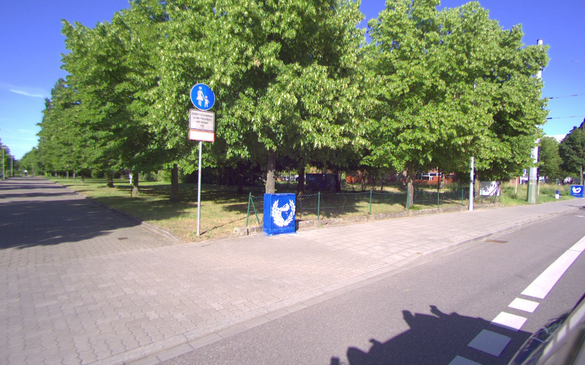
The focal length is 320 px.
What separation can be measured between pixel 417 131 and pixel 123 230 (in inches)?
399

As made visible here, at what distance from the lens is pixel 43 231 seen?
24.7ft

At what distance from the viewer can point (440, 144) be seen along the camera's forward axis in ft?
42.8

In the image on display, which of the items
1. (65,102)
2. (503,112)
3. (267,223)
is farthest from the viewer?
(65,102)

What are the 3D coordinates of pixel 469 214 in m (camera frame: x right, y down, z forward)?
(7.43, 1.30, 13.35)

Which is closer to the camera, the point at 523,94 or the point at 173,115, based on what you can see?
the point at 173,115

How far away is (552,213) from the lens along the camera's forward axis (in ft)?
50.6

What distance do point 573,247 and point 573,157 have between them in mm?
62792

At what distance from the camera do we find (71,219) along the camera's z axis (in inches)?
377

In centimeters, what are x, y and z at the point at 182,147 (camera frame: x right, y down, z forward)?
(-300, -93, 854)

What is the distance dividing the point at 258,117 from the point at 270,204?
2.11 m

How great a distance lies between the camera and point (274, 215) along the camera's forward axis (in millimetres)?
7752

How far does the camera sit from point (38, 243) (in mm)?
6387

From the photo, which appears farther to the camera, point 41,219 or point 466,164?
point 466,164

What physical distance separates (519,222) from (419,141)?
446 centimetres

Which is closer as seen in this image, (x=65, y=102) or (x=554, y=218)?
(x=554, y=218)

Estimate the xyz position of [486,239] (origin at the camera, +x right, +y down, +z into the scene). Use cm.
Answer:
(529, 149, 871)

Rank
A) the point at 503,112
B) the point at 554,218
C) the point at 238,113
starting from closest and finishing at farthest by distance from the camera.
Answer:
the point at 238,113 → the point at 554,218 → the point at 503,112

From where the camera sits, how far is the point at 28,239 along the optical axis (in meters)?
6.63

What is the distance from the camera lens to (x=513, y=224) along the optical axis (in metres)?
10.8

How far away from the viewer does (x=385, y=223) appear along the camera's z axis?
10.0 metres

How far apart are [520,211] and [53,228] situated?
18.7m

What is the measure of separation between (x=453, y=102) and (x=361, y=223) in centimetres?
591
